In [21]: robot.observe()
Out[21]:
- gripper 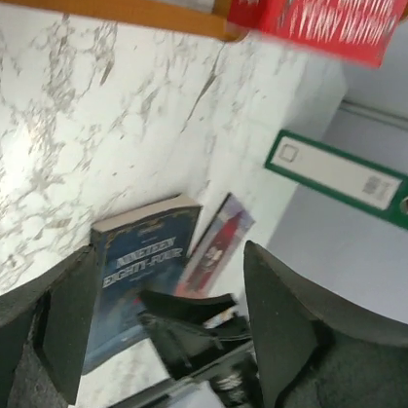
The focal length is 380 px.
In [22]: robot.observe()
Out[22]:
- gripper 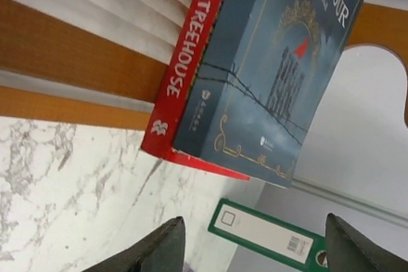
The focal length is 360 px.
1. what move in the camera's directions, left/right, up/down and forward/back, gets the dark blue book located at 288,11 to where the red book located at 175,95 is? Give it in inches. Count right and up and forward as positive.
(-2.1, -2.0, -1.0)
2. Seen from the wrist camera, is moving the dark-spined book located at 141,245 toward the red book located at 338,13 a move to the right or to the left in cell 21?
right
